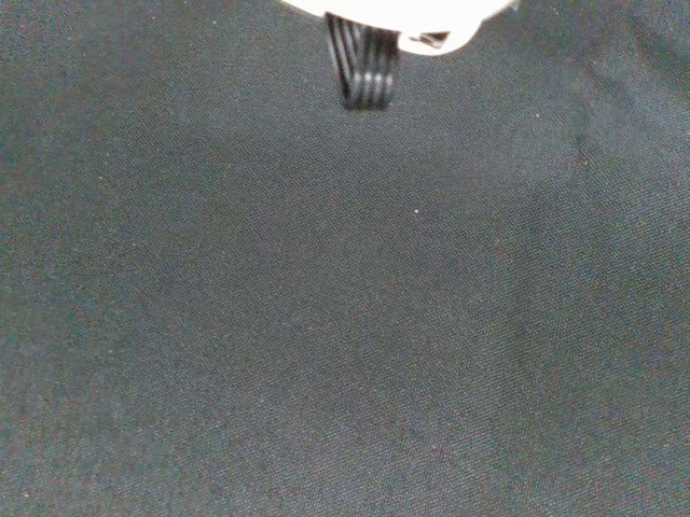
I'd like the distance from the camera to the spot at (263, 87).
0.186 m.
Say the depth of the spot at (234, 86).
0.186 m.
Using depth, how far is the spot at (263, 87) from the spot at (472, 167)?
0.063 m.
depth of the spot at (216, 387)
0.175 m.
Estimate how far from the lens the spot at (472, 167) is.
0.182 m.
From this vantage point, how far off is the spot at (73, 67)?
0.187 m.
